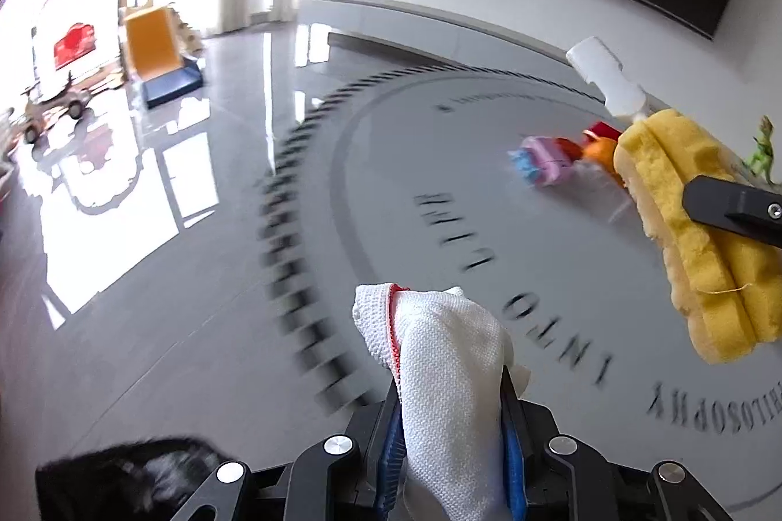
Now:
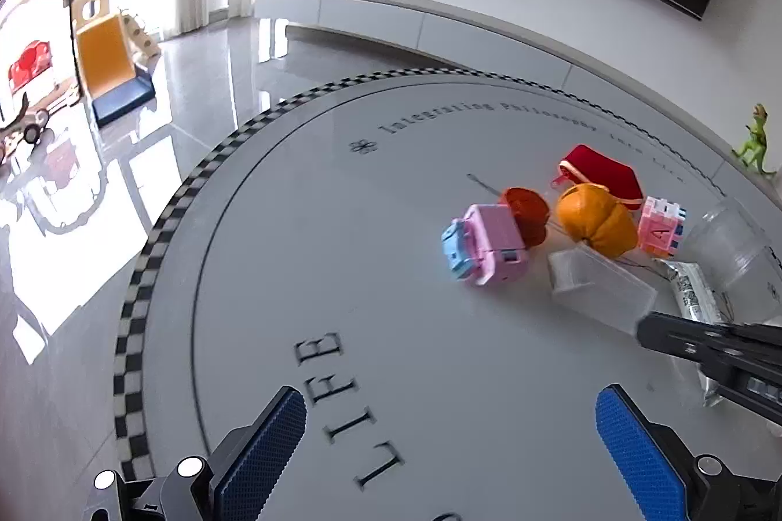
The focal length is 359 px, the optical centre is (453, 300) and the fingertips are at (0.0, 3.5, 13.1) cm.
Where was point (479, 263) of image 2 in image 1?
[543, 170]
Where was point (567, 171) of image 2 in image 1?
[590, 136]
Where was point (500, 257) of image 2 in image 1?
[559, 166]
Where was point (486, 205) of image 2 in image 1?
[543, 138]
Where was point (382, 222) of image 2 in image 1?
[468, 149]
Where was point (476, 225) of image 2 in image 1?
[536, 149]
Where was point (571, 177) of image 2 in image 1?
[591, 139]
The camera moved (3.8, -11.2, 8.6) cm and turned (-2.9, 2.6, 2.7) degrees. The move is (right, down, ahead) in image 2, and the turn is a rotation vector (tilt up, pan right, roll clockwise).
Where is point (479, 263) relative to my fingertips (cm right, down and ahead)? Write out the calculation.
In image 1: (543, 170)
Lens distortion: too large to triangulate
Estimated depth ≈ 20.8 cm
Right of the camera = (x - centre x) · depth / focal length = (479 - 453) · 20.8 / 359 = 1.5 cm
Down from the camera = (y - centre y) · depth / focal length = (263 - 300) · 20.8 / 359 = -2.1 cm
Offset = (right, down, depth) - fingertips = (1.5, -2.1, 20.8) - (0.0, 3.5, 13.1) = (1.5, -5.6, 7.7) cm
If I closed now, would that point be between the fingertips? no
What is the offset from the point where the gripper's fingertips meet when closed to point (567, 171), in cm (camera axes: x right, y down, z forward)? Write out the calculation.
In image 1: (590, 136)
Lens distortion: too large to triangulate
Estimated depth ≈ 29.7 cm
Right of the camera ≈ 10.3 cm
Down from the camera ≈ -11.7 cm
Offset = (right, down, depth) - fingertips = (10.3, -11.7, 29.7) - (0.0, 3.5, 13.1) = (10.3, -15.2, 16.6) cm
If I closed now, would that point be between the fingertips? no
